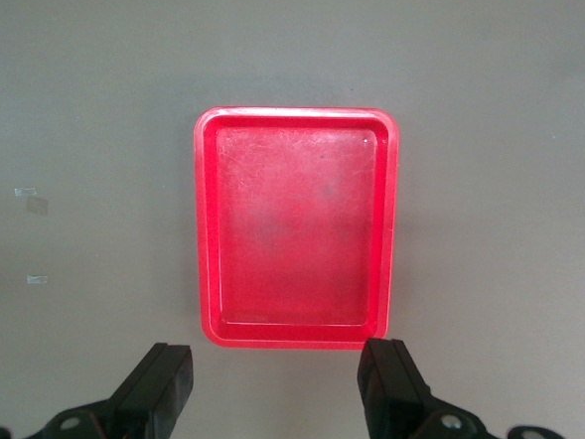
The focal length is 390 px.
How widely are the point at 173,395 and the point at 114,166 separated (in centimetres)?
46.1

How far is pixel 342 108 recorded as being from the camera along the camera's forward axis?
515 mm

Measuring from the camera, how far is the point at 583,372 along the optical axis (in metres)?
0.563

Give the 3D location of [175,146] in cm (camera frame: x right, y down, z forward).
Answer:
(-16.1, -10.0, 53.5)

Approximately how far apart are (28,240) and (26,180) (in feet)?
0.292

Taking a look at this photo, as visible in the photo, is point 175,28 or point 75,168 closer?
point 175,28

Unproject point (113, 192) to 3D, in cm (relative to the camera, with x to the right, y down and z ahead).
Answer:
(-25.3, -3.9, 55.1)

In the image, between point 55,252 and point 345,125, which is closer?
point 345,125

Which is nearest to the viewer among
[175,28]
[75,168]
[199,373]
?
[175,28]

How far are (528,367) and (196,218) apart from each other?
0.543 meters

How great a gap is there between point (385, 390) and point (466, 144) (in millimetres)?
450

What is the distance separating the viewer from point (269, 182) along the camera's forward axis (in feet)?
1.753

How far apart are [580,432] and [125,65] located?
0.868 m

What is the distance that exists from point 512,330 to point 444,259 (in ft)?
0.509

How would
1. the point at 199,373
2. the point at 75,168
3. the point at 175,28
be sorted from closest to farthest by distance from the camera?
1. the point at 175,28
2. the point at 75,168
3. the point at 199,373

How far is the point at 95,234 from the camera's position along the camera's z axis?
56.3 centimetres

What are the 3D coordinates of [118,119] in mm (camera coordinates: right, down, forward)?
(-238, -137, 533)

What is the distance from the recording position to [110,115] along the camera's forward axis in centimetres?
53.2

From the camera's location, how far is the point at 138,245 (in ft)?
1.846

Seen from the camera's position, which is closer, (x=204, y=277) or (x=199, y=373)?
(x=204, y=277)

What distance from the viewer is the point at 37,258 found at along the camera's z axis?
1.882ft

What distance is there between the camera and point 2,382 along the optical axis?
24.09 inches

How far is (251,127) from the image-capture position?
1.714 feet
